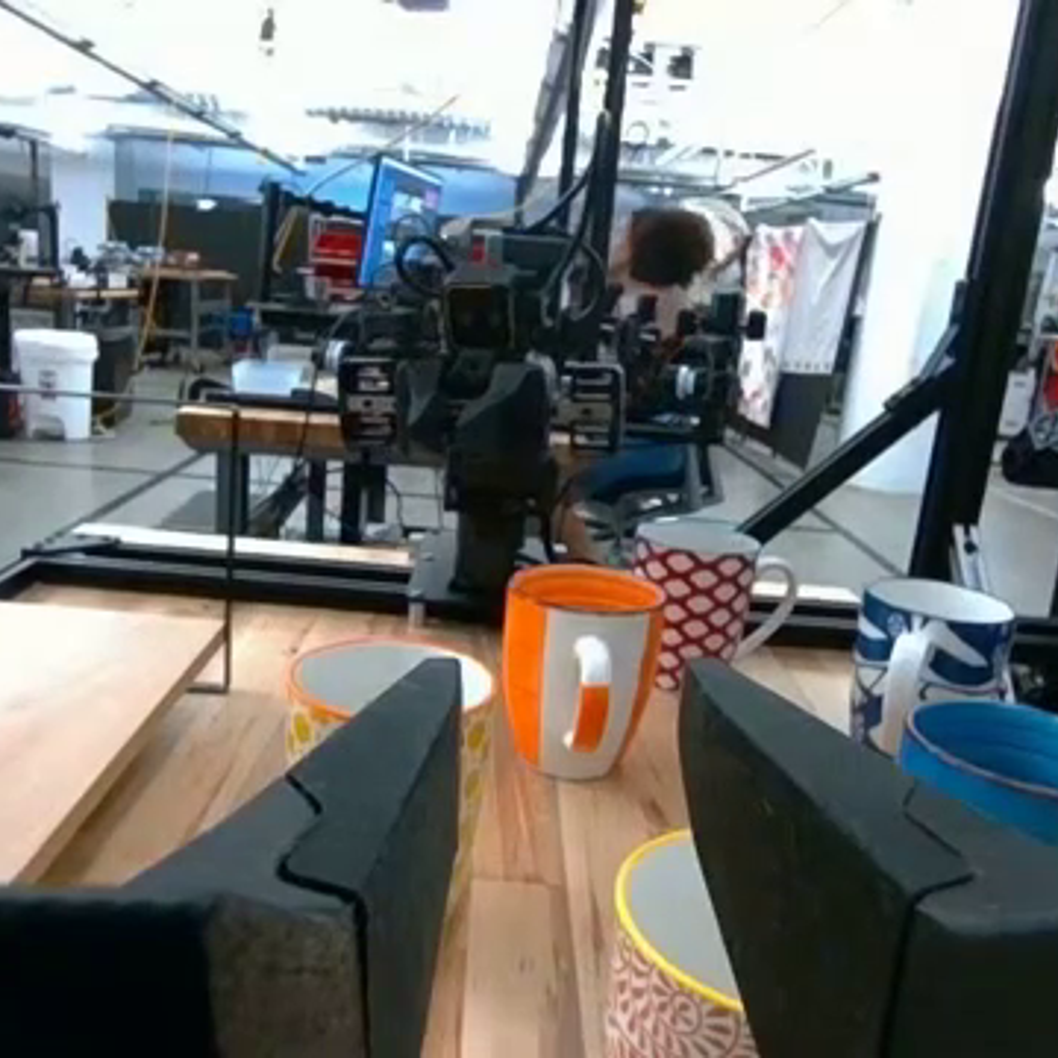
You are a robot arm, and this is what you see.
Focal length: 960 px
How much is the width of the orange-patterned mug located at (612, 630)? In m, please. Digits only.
0.080

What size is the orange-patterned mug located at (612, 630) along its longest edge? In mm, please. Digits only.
121

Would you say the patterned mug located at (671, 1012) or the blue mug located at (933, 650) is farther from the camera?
blue mug

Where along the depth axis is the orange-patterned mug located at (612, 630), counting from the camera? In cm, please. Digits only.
49.0

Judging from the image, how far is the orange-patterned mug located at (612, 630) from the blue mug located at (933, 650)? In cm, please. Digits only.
18.2

